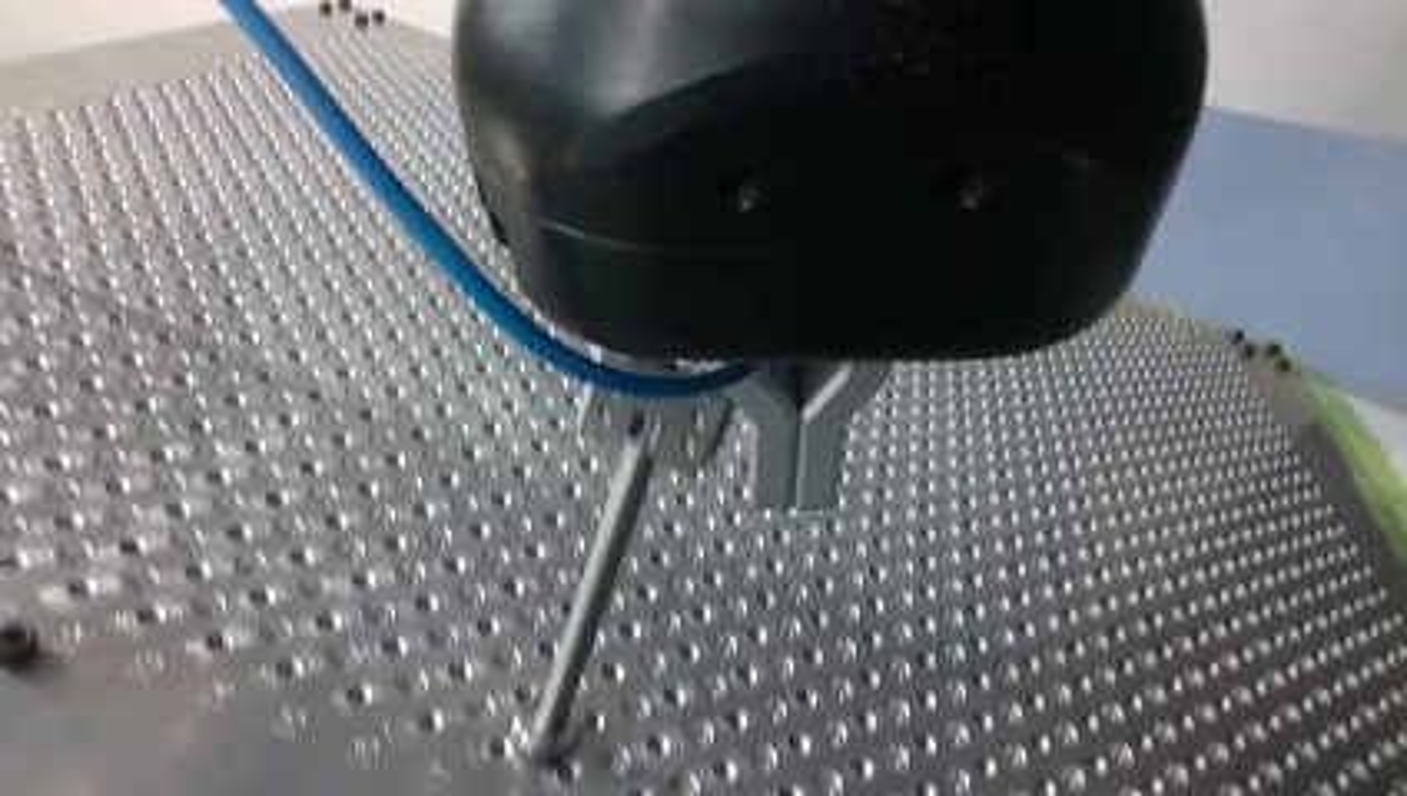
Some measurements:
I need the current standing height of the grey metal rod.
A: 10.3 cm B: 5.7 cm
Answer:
A
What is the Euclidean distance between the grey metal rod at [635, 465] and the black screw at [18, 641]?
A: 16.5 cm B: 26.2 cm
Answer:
A
